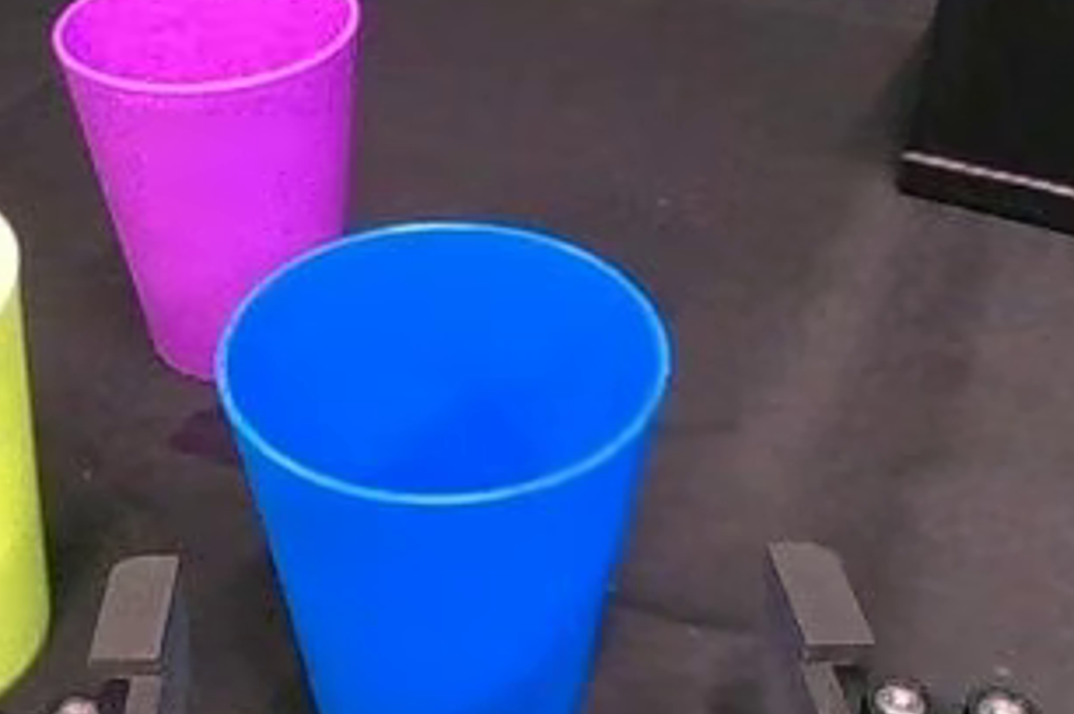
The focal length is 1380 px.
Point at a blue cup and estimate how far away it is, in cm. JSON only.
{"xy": [446, 390], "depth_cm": 23.4}
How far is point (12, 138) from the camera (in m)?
0.418
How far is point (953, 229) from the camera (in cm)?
35.9
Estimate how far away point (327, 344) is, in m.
0.222
